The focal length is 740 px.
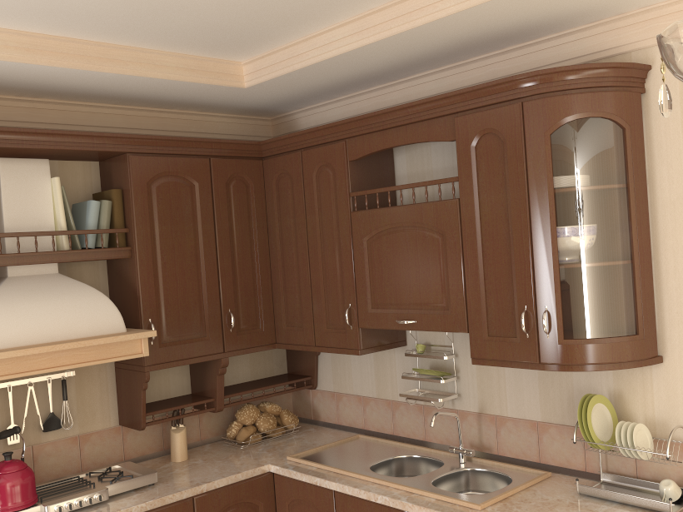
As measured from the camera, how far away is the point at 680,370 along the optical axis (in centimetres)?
249

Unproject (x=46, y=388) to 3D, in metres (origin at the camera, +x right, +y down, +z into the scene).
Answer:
(-1.28, 0.57, 3.22)

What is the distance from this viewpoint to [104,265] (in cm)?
341

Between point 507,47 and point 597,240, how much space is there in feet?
2.92

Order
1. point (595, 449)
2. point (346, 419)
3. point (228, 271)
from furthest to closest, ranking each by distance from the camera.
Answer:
point (346, 419) > point (228, 271) > point (595, 449)

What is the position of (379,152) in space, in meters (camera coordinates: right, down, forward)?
(0.17, -0.47, 3.36)

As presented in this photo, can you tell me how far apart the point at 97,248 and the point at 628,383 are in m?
2.23

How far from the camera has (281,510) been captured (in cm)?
323

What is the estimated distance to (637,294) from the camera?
2473mm

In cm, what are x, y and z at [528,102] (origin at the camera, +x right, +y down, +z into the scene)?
(64, -53, 252)

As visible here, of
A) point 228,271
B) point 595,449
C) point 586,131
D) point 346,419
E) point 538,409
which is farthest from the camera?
point 346,419

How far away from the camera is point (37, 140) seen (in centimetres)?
292

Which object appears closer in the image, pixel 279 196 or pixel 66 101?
pixel 66 101

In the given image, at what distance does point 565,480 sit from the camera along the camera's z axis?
2.75m

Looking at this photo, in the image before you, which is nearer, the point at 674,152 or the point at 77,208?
the point at 674,152

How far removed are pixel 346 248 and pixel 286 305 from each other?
54 centimetres

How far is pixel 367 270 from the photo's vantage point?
10.4ft

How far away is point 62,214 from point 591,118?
6.90 ft

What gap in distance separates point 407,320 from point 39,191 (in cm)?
160

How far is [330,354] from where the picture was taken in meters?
3.84

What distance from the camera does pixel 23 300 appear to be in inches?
113

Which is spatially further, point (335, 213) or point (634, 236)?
point (335, 213)

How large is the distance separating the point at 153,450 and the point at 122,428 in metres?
0.20
